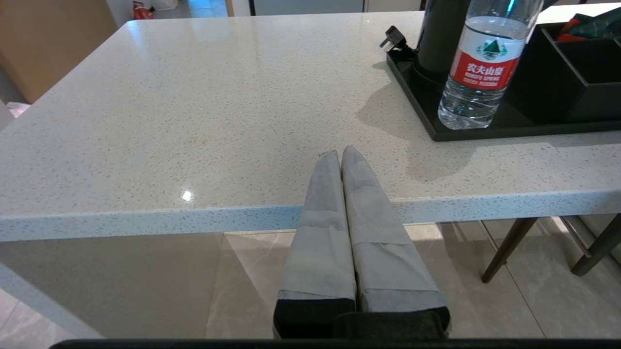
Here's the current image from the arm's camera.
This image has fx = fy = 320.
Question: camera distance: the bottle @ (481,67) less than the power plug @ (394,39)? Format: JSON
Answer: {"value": true}

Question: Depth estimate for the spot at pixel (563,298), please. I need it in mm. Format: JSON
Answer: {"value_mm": 1093}

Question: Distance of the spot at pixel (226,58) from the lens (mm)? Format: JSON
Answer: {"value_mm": 523}

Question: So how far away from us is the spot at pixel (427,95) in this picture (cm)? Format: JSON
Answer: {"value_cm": 42.7}

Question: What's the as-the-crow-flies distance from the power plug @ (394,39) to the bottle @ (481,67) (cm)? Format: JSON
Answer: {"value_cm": 19.8}

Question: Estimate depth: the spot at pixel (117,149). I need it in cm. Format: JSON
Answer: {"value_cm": 35.9}

